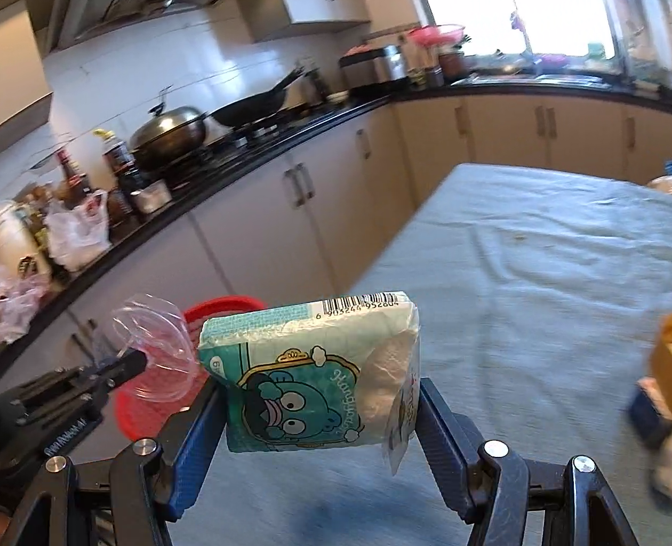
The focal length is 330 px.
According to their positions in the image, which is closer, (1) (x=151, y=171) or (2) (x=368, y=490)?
(2) (x=368, y=490)

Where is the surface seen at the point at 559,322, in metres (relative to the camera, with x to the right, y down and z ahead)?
(0.190, 0.038, 0.227)

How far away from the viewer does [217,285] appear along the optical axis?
0.869 m

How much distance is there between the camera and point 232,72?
132.7cm

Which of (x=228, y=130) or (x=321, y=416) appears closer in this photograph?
(x=321, y=416)

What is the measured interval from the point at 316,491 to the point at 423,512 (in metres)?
0.070

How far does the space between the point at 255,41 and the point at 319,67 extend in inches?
19.50

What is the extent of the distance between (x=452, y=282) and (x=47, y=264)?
99.2cm

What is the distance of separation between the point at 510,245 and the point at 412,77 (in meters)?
1.483

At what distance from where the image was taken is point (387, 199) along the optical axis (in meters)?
1.507

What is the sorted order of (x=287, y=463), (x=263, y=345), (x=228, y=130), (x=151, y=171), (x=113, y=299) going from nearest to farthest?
1. (x=263, y=345)
2. (x=287, y=463)
3. (x=113, y=299)
4. (x=151, y=171)
5. (x=228, y=130)

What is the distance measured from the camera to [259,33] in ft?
4.316

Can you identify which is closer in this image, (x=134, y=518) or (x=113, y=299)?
(x=134, y=518)

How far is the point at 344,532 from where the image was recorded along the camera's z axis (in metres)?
0.146

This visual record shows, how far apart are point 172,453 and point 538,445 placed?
20.3 cm

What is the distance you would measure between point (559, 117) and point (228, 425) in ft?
4.887

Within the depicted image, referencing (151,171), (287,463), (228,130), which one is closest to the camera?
(287,463)

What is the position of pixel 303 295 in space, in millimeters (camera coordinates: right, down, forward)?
(-115, 79, 1159)

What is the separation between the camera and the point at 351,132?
4.067 feet

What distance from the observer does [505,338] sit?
0.234 metres

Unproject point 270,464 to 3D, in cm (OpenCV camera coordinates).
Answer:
(-4.5, 13.3, 19.6)

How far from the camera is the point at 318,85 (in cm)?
154.7

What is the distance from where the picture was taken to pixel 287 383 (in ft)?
0.317
